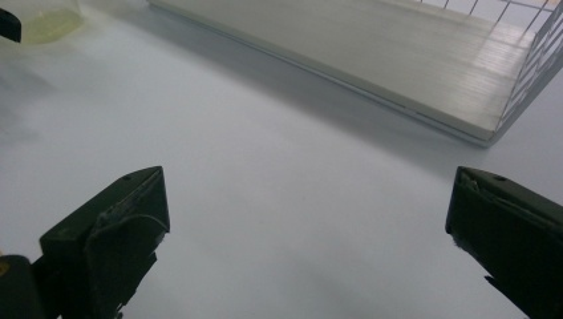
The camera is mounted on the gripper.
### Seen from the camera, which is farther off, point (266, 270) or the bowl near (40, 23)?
bowl near (40, 23)

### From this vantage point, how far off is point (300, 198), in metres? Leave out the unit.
0.188

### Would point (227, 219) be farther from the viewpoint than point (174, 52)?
no

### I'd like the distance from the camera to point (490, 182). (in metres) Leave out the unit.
0.074

